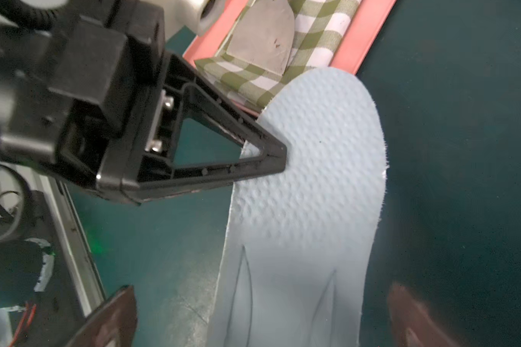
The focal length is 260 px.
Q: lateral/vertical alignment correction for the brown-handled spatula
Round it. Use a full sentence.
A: Centering the claw on the brown-handled spatula means moving it 0.01 m right and 0.07 m up.
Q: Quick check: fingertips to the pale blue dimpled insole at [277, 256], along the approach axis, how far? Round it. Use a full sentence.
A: Ignoring sideways offset, the pale blue dimpled insole is ahead of the fingertips along the gripper's axis by 0.03 m.
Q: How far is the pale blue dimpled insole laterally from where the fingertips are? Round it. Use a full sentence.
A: With respect to the gripper tips, the lateral displacement of the pale blue dimpled insole is 0.01 m right.
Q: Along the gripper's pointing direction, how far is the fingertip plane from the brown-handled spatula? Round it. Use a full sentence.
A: Ignoring sideways offset, the brown-handled spatula is ahead of the fingertips along the gripper's axis by 0.28 m.
